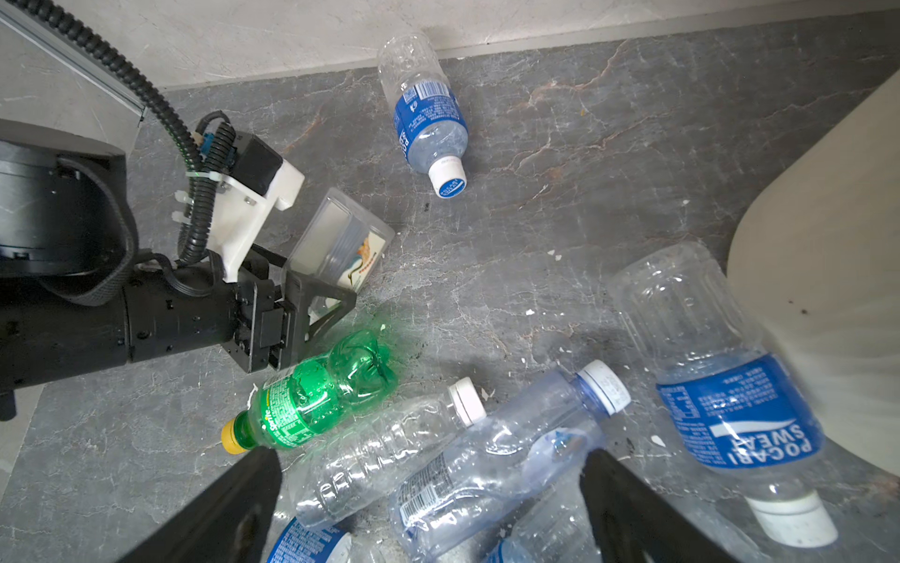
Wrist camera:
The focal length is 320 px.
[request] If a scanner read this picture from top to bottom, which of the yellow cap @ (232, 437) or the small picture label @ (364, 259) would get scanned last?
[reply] the yellow cap
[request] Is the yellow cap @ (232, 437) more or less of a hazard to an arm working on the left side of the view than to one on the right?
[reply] more
